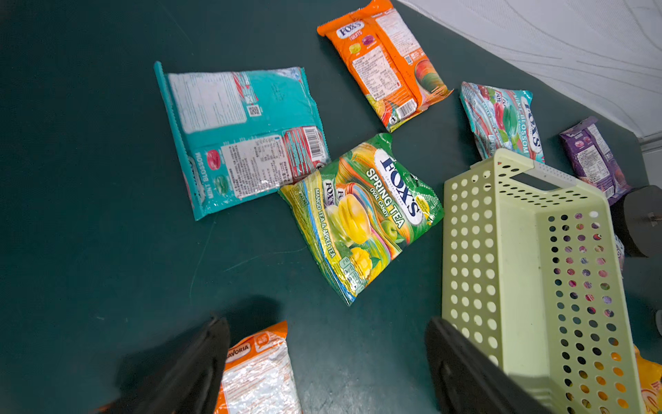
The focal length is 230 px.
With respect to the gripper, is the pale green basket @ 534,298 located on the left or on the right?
Right.
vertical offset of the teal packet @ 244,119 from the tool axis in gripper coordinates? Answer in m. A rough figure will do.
The up/down move of the end effector in its own frame that lines it up with the teal packet @ 244,119 is 0.05 m up.
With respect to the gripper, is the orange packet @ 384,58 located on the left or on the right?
Right.
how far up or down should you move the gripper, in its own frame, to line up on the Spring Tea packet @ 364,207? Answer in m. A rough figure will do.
The up/down move of the end effector in its own frame that lines it up with the Spring Tea packet @ 364,207 is 0.04 m down.
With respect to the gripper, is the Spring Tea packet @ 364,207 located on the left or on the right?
Right.
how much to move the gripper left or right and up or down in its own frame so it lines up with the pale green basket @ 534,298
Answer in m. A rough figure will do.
The gripper should go 0.30 m to the right and 0.18 m down.
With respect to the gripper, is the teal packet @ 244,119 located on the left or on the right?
Left.
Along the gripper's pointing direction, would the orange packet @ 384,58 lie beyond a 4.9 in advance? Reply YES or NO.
YES.
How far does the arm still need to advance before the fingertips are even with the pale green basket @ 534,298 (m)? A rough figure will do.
0.18 m more.
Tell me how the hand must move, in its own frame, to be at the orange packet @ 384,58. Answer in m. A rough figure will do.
In the end effector's own frame, reaching the orange packet @ 384,58 takes a move of 0.08 m to the right, 0.11 m up and 0.30 m forward.
